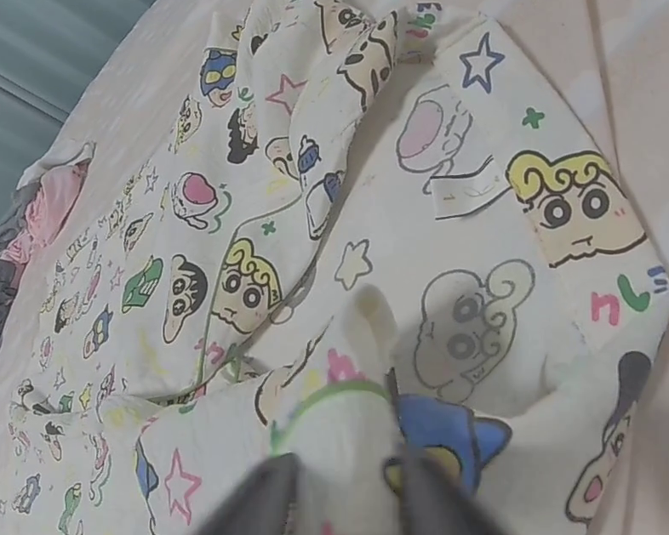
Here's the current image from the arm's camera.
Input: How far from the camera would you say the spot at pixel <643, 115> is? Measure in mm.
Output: About 119 millimeters
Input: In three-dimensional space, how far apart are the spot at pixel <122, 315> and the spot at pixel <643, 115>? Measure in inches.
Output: About 12.4 inches
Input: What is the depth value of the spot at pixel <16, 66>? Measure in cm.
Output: About 134.9 centimeters
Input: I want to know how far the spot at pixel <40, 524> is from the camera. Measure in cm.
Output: About 31.9 centimeters
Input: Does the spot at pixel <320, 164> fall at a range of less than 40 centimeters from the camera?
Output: Yes
